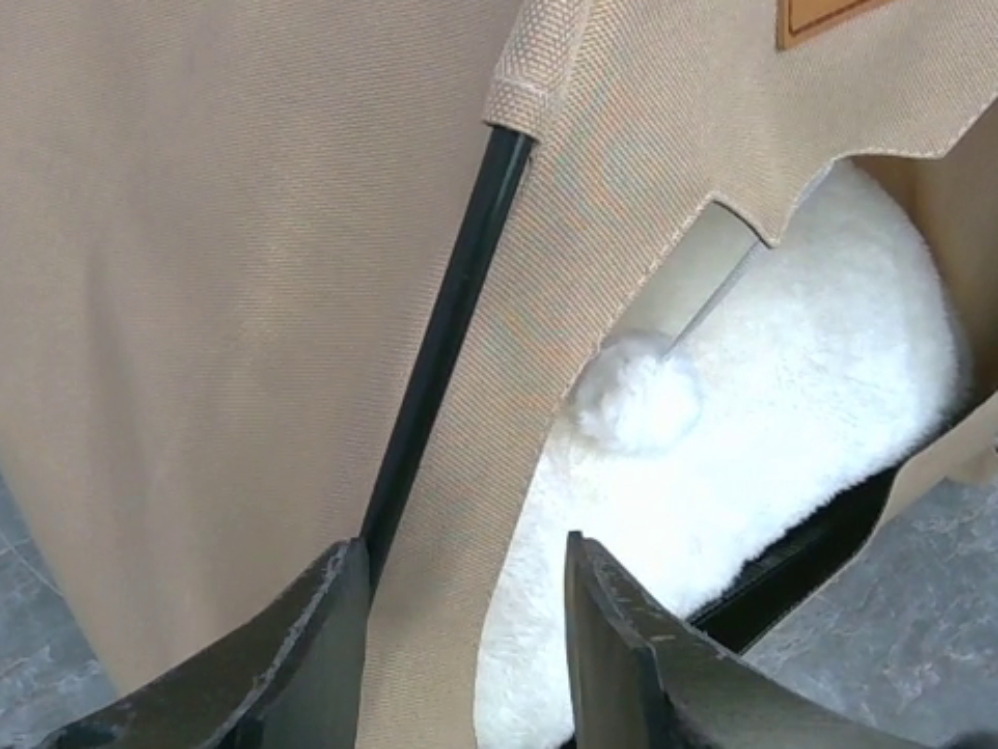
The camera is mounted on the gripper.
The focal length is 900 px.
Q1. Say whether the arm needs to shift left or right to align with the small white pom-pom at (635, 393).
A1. right

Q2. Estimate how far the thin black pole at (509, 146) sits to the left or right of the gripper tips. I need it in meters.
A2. 0.006 to the right

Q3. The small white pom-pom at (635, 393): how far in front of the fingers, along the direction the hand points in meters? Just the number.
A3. 0.118

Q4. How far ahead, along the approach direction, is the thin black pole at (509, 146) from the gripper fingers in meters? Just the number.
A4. 0.032

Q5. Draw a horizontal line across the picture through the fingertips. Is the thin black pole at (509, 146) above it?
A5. yes

